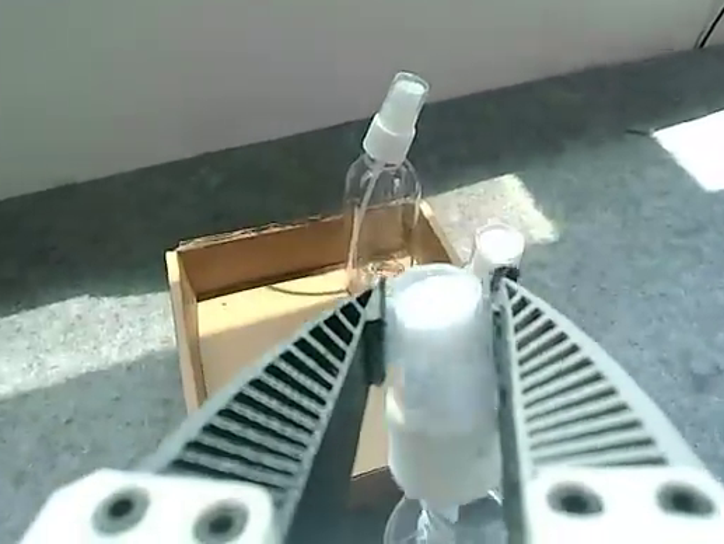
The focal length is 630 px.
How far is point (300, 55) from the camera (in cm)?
45.5
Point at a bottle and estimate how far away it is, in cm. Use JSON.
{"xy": [381, 201], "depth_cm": 33.4}
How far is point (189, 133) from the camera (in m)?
0.46
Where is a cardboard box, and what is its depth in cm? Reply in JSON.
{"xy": [247, 288], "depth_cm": 38.1}
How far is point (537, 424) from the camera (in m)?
0.09
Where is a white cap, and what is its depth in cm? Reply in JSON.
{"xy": [391, 133], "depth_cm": 30.3}
